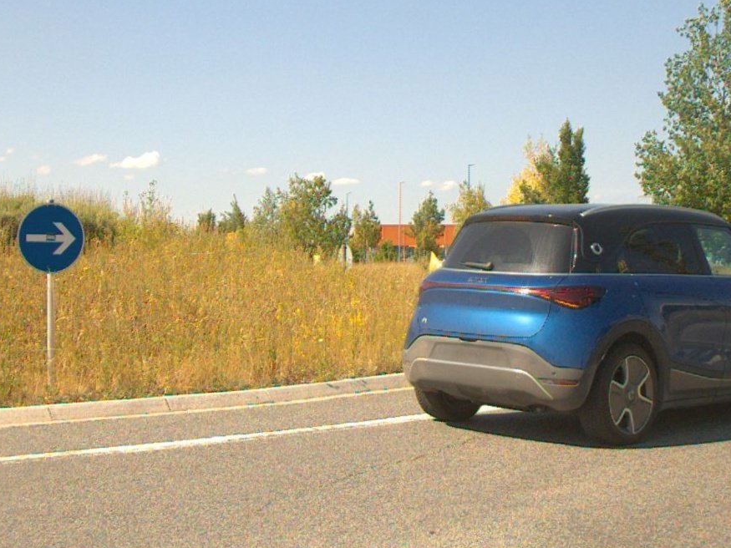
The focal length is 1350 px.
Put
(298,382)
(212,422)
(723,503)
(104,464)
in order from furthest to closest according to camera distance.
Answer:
1. (298,382)
2. (212,422)
3. (104,464)
4. (723,503)

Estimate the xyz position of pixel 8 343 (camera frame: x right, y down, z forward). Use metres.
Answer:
(-3.33, 0.62, 12.57)

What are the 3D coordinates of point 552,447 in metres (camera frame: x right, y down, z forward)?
(1.26, 1.11, 9.17)

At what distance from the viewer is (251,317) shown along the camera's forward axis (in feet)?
49.0

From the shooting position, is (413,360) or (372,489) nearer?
(372,489)

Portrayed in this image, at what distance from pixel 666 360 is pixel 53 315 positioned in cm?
719

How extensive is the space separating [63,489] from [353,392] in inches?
188

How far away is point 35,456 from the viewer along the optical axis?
349 inches

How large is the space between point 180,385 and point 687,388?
4307 mm

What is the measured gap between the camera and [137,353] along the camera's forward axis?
12.4 m

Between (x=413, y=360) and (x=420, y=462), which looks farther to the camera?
(x=413, y=360)

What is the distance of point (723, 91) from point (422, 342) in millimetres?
45031

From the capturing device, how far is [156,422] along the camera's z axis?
33.5 feet

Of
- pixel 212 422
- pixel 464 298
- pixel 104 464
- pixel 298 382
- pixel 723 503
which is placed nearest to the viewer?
pixel 723 503

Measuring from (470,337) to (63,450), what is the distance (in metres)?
2.80

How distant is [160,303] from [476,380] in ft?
21.1

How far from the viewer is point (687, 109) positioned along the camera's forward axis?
51425 mm

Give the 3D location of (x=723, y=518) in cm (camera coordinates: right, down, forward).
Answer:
(184, 120, 704)

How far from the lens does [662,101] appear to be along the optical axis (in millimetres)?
53331

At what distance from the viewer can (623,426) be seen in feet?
30.4

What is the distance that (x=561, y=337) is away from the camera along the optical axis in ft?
29.3

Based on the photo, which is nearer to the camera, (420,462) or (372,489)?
(372,489)

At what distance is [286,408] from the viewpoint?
11131 millimetres
